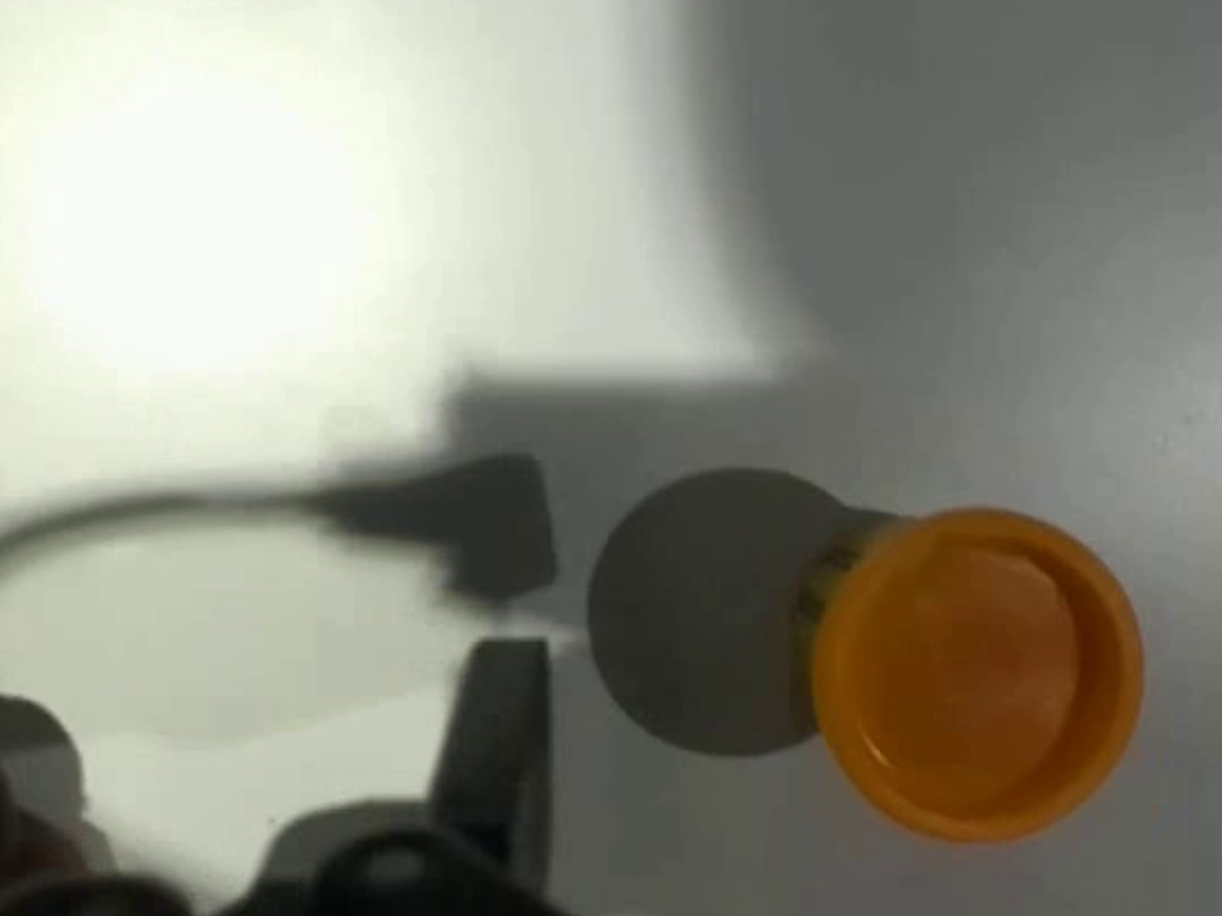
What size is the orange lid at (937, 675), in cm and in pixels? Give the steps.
Real size ≈ 5.0 cm
Endpoints: (810, 675), (1141, 675)
Apparent size = 1141 - 810 = 331 px
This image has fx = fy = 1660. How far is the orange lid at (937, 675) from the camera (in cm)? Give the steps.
Distance from the camera = focal length * real size / apparent size = 1660 * 5.0 / 331 = 25.1 cm
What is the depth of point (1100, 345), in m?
0.302
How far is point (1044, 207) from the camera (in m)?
0.297
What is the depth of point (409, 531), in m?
0.289
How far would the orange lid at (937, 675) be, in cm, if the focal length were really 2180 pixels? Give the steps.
Distance from the camera = focal length * real size / apparent size = 2180 * 5.0 / 331 = 32.9 cm
